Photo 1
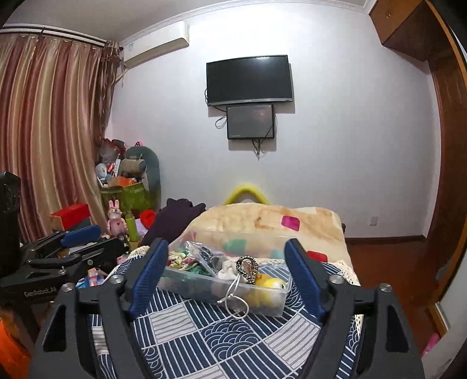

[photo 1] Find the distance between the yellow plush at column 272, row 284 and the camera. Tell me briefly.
9.8 in from the camera.
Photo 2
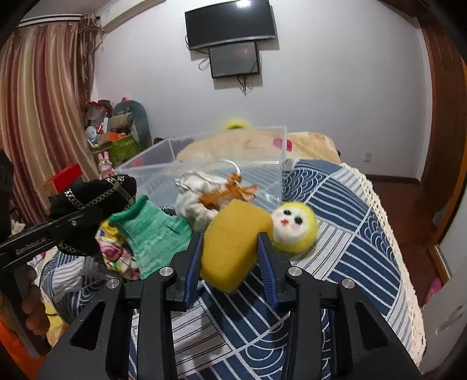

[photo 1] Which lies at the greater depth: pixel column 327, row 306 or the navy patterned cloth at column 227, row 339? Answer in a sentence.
My answer is the navy patterned cloth at column 227, row 339.
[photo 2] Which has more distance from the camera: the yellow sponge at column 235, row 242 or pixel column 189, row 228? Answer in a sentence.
That would be pixel column 189, row 228.
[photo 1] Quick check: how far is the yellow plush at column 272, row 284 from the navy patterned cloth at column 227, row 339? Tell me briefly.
Estimated: 4.3 in.
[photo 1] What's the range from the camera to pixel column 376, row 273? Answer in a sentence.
That's 42.3 in.
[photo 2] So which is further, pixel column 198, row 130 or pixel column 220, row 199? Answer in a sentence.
The farther one is pixel column 198, row 130.
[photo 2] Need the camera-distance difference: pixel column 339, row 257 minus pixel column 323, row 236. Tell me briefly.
Roughly -1.0 in.
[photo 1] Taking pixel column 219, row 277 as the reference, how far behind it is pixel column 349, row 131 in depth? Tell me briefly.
41.4 in, approximately.
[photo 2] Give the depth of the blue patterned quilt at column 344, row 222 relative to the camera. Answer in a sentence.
That's 6.3 in.
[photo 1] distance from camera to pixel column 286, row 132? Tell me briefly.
57.9 in or so.
